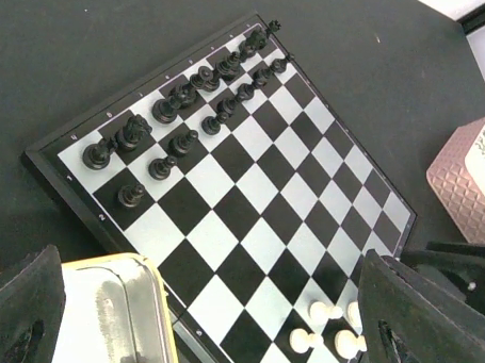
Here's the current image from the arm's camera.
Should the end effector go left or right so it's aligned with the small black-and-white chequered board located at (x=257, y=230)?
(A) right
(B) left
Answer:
A
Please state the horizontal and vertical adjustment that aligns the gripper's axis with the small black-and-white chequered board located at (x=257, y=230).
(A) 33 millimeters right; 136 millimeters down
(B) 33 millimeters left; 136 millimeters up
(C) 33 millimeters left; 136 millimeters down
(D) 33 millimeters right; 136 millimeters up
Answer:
A
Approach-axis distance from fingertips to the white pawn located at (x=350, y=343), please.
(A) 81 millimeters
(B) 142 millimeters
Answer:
B
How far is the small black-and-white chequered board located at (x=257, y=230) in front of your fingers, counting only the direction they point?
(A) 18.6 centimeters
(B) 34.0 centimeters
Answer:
A
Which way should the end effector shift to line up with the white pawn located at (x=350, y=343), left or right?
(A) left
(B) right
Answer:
B
